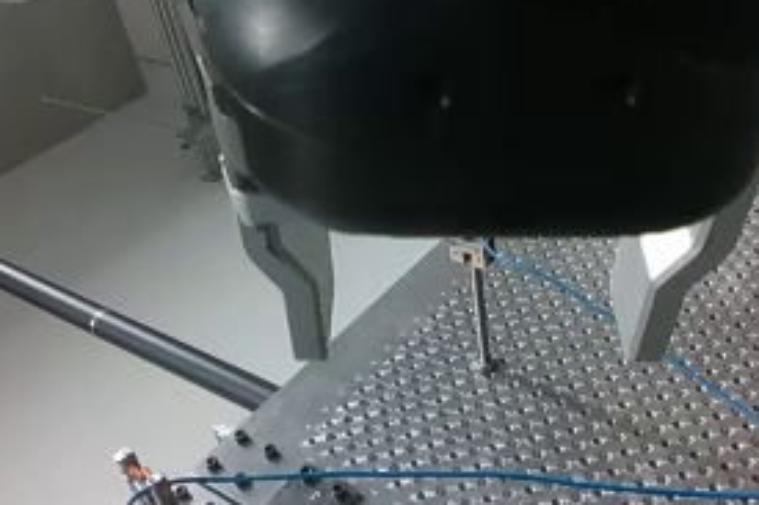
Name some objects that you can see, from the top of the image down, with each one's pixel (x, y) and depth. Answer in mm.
metal clamp fixture: [476, 255]; 583 mm
metal post: [487, 362]; 653 mm

